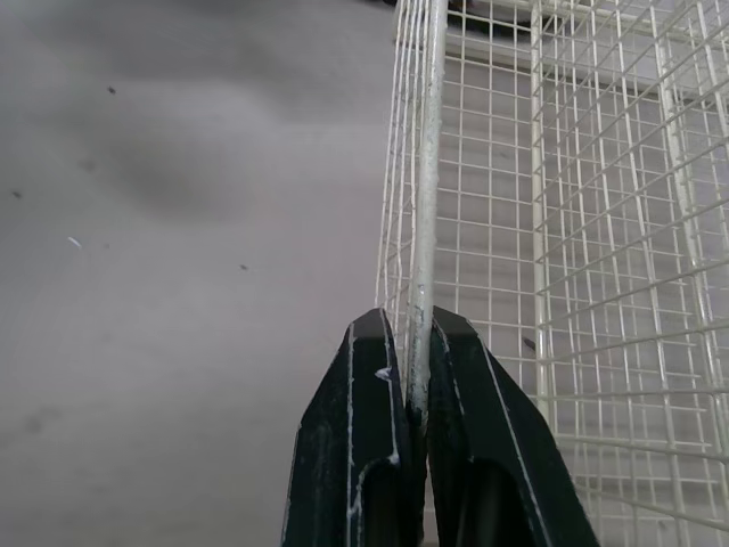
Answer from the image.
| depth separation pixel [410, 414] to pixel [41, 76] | 0.109 m. |
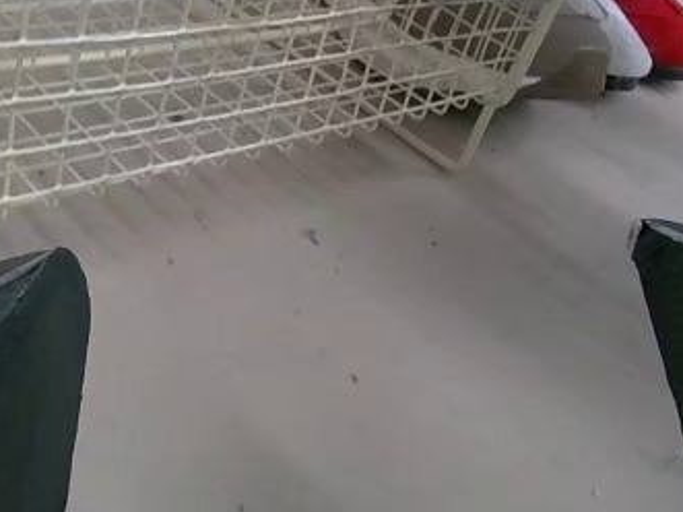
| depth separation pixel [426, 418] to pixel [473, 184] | 0.109 m. |
